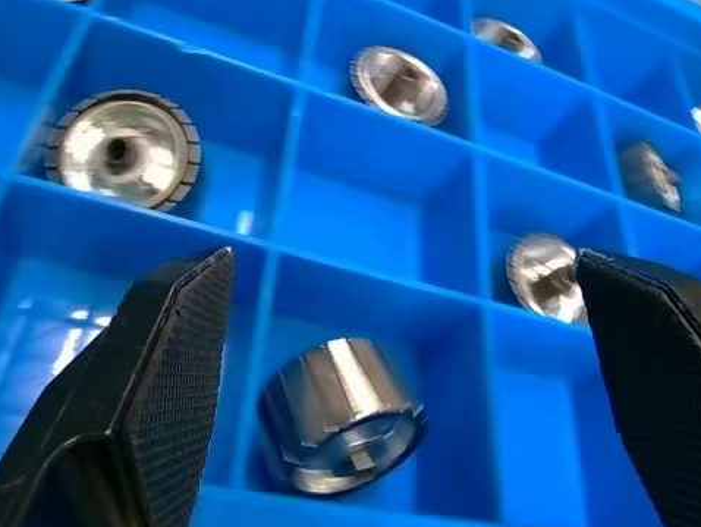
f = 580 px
width of the roller - 0.031 metres
